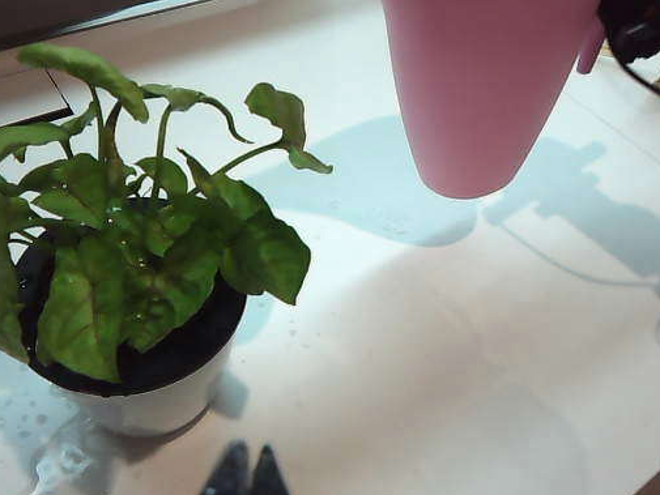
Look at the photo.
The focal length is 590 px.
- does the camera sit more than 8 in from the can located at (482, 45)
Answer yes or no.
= yes
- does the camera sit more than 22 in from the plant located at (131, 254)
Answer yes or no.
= no
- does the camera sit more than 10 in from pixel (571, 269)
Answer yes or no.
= yes
